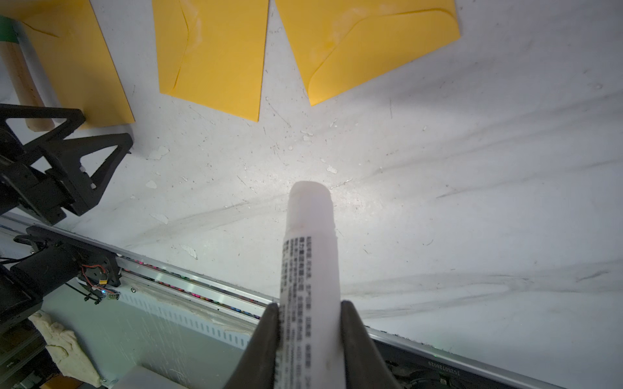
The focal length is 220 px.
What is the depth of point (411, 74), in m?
0.160
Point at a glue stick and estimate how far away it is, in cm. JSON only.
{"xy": [310, 350], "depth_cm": 6.9}
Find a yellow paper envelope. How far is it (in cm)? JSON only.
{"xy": [61, 26], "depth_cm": 22.6}
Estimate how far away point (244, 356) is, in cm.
6.4
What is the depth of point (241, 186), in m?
0.240
